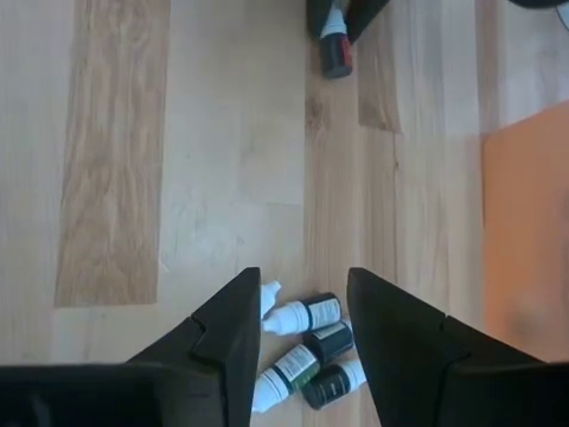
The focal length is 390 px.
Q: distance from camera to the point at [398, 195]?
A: roughly 0.281 m
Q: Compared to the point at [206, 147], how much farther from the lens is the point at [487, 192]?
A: roughly 0.113 m
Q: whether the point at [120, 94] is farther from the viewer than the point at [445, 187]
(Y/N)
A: N
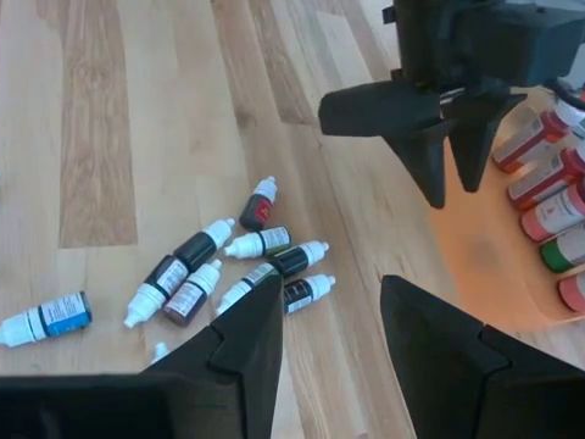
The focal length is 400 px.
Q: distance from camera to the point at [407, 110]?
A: roughly 0.239 m
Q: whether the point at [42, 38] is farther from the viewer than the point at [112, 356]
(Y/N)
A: Y
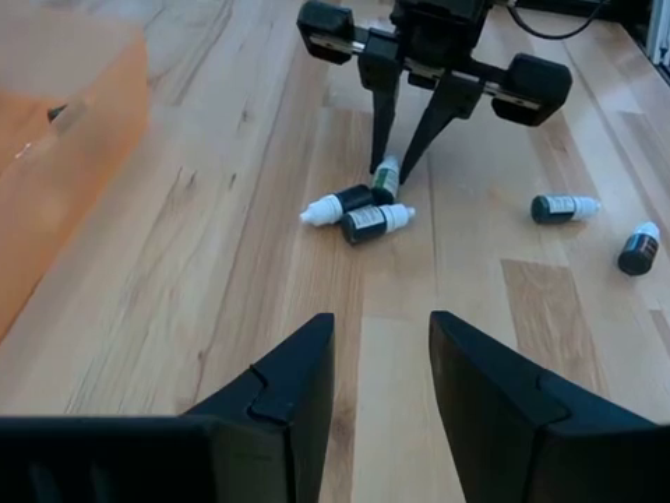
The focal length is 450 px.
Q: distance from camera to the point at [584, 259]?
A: roughly 0.296 m
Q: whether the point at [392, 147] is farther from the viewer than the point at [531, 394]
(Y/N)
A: Y
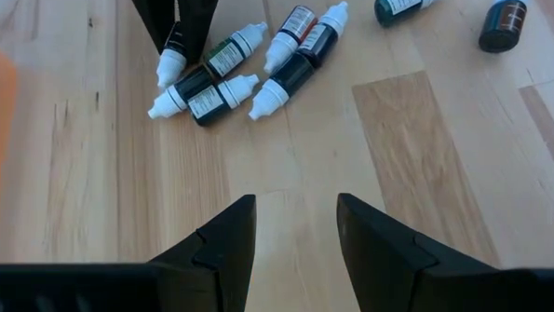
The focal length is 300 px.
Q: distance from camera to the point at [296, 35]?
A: roughly 0.191 m
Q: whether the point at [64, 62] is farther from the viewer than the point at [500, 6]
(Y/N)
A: Y
